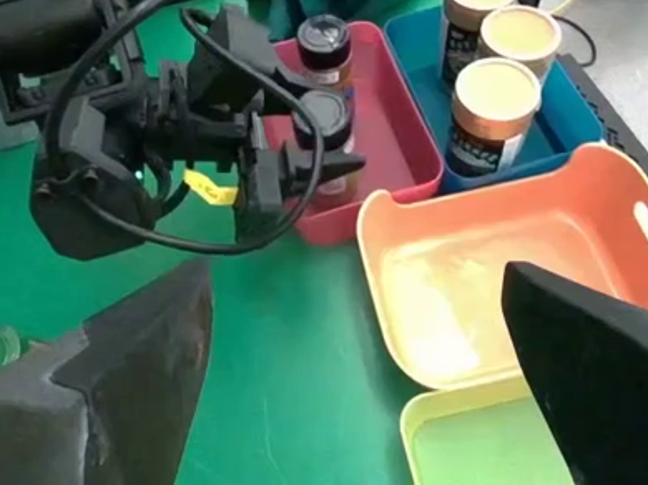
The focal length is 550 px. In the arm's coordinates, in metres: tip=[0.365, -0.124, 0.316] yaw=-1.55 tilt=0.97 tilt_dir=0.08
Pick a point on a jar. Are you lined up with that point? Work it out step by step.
Jar: pixel (497, 85)
Going straight down, the gripper lands at: (368, 481)
Offset right in the picture ≈ 0.107 m
Offset up in the picture ≈ 0.236 m
Picture right, in the arm's axes = (cos(yaw), sin(yaw)) = (cos(-1.55), sin(-1.55)) = (0.021, -1.000)
Picture up, in the arm's axes = (-sin(yaw), cos(yaw)) = (1.000, 0.021)
Move = offset right × picture right + offset up × picture up = 0.107 × (0.021, -1.000) + 0.236 × (1.000, 0.021) = (0.238, -0.102) m
Target = tip + move = (0.365, -0.124) + (0.238, -0.102) = (0.603, -0.226) m
Distance to move = √(0.238² + (-0.102)²) = 0.259 m
Lined up (within 0.02 m)? 0.259 ≥ 0.02, so no
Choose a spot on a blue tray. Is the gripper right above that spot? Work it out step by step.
Blue tray: pixel (567, 127)
Going straight down, the gripper lands at: (368, 481)
Offset right in the picture ≈ 0.181 m
Offset up in the picture ≈ 0.253 m
Picture right, in the arm's axes = (cos(yaw), sin(yaw)) = (cos(-1.55), sin(-1.55)) = (0.021, -1.000)
Picture up, in the arm's axes = (-sin(yaw), cos(yaw)) = (1.000, 0.021)
Move = offset right × picture right + offset up × picture up = 0.181 × (0.021, -1.000) + 0.253 × (1.000, 0.021) = (0.257, -0.176) m
Target = tip + move = (0.365, -0.124) + (0.257, -0.176) = (0.622, -0.300) m
Distance to move = √(0.257² + (-0.176)²) = 0.311 m
Lined up (within 0.02 m)? 0.311 ≥ 0.02, so no
